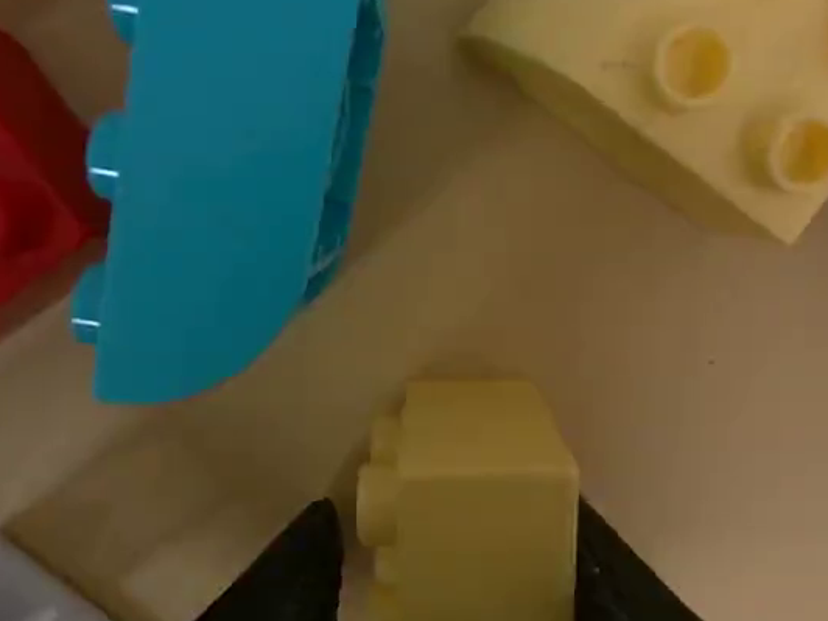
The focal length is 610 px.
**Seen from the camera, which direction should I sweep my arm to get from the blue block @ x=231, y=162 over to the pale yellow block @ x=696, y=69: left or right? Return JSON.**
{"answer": "right"}

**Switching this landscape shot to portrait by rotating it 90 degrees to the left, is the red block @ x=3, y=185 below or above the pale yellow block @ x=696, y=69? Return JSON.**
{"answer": "below"}

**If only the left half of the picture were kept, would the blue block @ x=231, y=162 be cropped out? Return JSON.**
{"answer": "no"}

